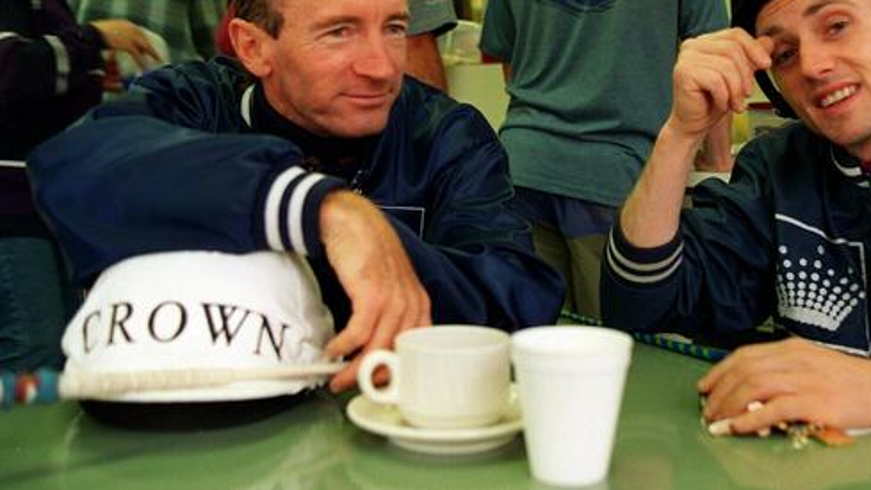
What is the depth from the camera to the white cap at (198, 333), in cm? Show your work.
Opposite edges: (63, 333), (334, 333)
True size across the line of sight ≈ 22.3 cm
Size in pixels = 334 - 63 = 271 px
Focal length ≈ 1020 px
Depth = focal length · true size / size in pixels = 1020 · 22.3 / 271 = 83.9 cm
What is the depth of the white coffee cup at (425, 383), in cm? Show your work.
Opposite edges: (357, 376), (511, 376)
True size across the line of sight ≈ 11.6 cm
Size in pixels = 511 - 357 = 154 px
Depth = focal length · true size / size in pixels = 1020 · 11.6 / 154 = 76.8 cm
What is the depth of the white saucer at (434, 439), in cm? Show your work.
Opposite edges: (351, 423), (521, 413)
True size across the line of sight ≈ 12.9 cm
Size in pixels = √((521 - 351)² + (423 - 413)²) = 170 px
Depth = focal length · true size / size in pixels = 1020 · 12.9 / 170 = 77.4 cm
